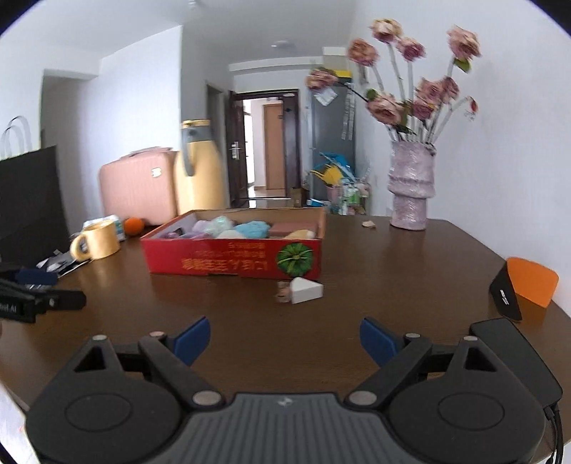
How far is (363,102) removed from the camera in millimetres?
2200

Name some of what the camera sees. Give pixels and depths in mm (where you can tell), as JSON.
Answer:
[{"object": "blue plush", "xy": [253, 228], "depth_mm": 577}, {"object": "small white wedge", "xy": [305, 291], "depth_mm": 366}, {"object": "red cardboard box", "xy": [232, 262], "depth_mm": 432}, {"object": "brown sponge block", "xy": [293, 228]}]

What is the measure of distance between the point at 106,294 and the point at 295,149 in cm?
469.5

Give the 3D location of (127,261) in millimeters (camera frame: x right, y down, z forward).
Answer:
(-362, 11, 533)

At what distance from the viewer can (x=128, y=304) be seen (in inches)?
14.37

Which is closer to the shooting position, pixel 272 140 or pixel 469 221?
pixel 469 221

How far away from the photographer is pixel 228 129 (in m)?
4.07

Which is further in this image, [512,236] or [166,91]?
[166,91]

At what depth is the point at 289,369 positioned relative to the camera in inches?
9.97

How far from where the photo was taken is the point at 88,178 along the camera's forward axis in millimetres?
2883

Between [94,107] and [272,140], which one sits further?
[272,140]

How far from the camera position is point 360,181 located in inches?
91.50

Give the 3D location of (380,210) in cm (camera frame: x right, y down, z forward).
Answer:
(68.4, -33.1, 182.4)

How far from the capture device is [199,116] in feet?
10.01

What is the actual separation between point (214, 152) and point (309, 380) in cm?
63.5

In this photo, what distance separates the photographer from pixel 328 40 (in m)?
2.71

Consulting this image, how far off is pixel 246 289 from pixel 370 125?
216.4 cm

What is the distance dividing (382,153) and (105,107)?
3.40m
